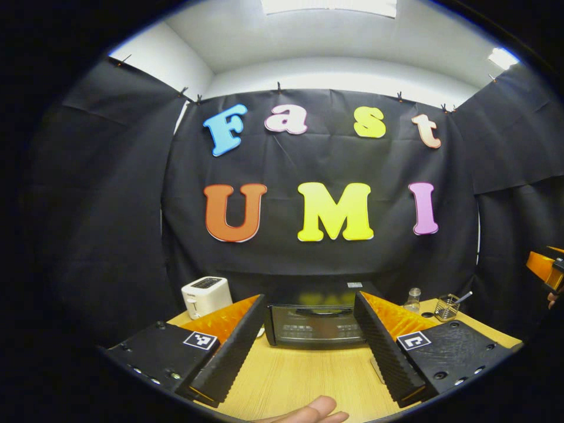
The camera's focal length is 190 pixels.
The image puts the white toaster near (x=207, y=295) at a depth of 53.2 cm.
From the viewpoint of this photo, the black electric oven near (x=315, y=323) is 39.5 cm away.
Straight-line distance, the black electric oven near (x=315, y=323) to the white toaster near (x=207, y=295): 36.2 cm.
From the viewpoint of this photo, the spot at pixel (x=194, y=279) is 81.1 cm away.
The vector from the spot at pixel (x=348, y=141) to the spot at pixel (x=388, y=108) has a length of 37.2 cm.
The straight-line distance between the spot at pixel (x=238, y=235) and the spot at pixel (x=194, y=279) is 35.9 cm.
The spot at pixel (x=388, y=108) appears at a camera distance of 76.7 cm.
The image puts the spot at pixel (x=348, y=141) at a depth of 79.9 cm.
